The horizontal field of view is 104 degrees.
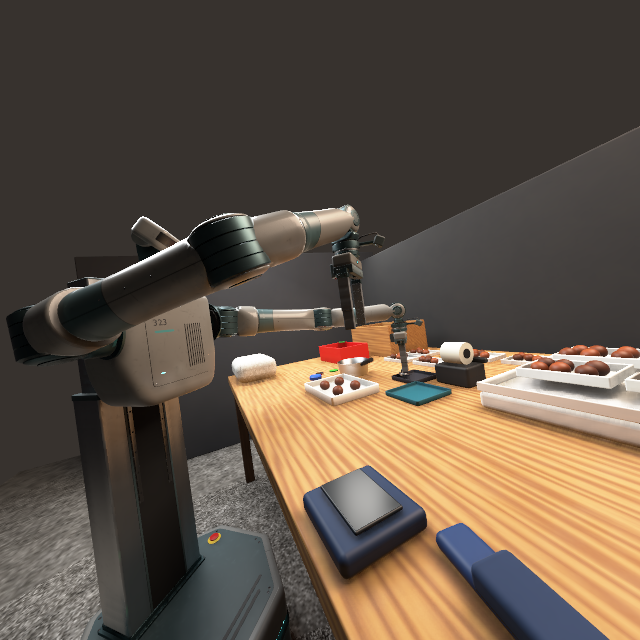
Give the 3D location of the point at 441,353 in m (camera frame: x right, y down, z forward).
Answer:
(0.465, 0.128, 0.946)

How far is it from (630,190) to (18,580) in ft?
10.526

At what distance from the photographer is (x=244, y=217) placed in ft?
1.197

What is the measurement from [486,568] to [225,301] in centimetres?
239.0

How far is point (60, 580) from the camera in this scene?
116.8 cm

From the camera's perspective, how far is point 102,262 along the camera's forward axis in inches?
78.07

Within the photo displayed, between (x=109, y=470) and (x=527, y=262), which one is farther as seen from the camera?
(x=527, y=262)

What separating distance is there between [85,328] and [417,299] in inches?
77.34

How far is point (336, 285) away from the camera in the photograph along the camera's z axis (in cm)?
285.0

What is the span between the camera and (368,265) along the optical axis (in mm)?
2496

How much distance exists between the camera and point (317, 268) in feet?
9.065

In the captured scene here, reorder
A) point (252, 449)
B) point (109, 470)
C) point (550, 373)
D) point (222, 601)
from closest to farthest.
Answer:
point (550, 373) < point (109, 470) < point (222, 601) < point (252, 449)

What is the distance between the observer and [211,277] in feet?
1.212

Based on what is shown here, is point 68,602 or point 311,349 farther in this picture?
point 311,349

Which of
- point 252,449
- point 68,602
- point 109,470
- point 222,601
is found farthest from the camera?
point 252,449

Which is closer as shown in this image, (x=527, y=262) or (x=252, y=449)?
(x=527, y=262)

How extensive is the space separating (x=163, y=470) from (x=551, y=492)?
3.212 ft

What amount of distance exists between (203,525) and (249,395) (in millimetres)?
878

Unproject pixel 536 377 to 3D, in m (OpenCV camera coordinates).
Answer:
(0.570, 0.152, 0.651)

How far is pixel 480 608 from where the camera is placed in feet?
0.816

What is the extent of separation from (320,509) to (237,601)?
2.302 feet

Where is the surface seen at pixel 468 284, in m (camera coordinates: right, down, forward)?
(0.953, -0.228, 1.586)

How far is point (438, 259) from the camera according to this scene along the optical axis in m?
1.760
